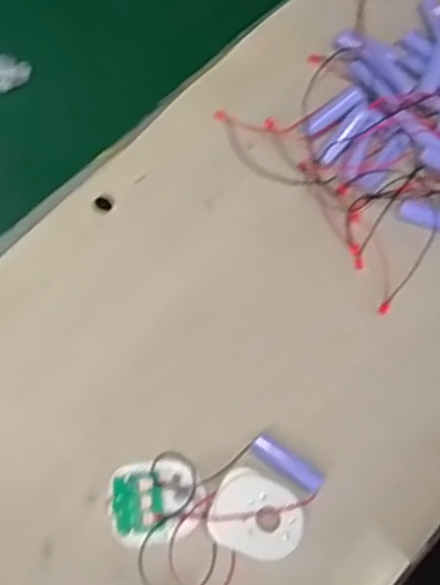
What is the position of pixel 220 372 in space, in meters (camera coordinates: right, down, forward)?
(0.001, 0.056, 0.513)

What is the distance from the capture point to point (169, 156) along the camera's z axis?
1.781ft

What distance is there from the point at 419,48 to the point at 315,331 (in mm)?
247

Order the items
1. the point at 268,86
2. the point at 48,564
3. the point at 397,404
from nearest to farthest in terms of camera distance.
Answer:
the point at 48,564
the point at 397,404
the point at 268,86

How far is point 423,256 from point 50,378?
0.272m

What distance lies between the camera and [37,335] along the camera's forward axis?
1.613 feet

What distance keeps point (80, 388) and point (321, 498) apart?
17.2 cm

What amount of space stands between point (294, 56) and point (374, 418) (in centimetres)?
28.8

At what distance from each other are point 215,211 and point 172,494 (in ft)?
0.664

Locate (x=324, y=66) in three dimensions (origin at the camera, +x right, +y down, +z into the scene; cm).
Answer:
(8.2, -17.7, 58.8)

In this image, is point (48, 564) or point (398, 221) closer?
point (48, 564)

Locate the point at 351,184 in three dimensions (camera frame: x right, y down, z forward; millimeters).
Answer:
(95, -78, 541)

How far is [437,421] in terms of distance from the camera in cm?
50.4

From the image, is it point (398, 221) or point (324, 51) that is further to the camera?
point (324, 51)

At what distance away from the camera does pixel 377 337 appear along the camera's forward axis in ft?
1.714

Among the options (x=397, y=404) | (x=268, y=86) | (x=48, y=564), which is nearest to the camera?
(x=48, y=564)

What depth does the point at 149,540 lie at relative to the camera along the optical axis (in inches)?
17.59

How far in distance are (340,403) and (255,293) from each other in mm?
98

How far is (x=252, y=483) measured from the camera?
456mm

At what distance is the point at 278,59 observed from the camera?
0.583 meters

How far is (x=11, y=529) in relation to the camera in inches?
17.45

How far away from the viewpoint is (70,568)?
1.443ft
